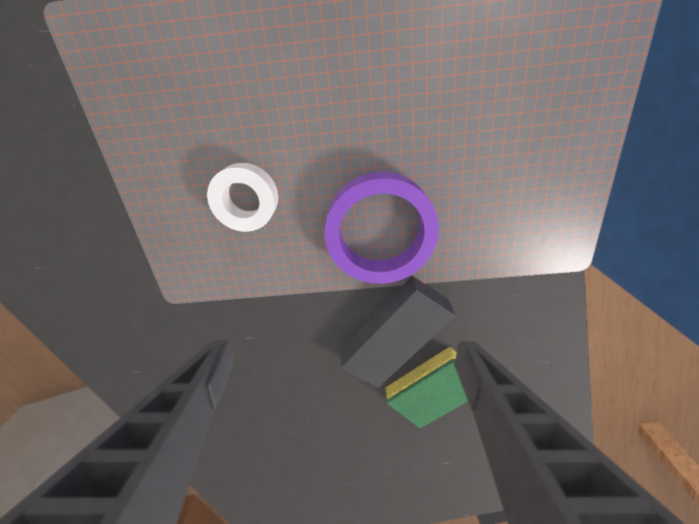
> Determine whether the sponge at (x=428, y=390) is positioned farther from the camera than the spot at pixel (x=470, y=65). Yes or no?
yes
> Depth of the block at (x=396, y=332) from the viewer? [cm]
34.8 centimeters
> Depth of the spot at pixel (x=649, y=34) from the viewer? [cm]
25.0 centimeters
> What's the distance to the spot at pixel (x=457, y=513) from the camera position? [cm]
56.6 centimeters
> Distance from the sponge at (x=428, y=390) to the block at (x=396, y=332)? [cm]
9.9 centimeters
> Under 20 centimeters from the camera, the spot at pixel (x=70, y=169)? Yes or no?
no
